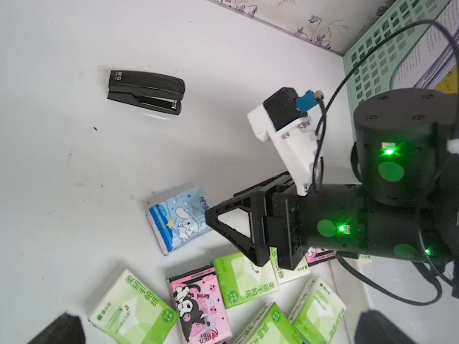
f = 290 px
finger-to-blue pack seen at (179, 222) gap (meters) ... 0.253
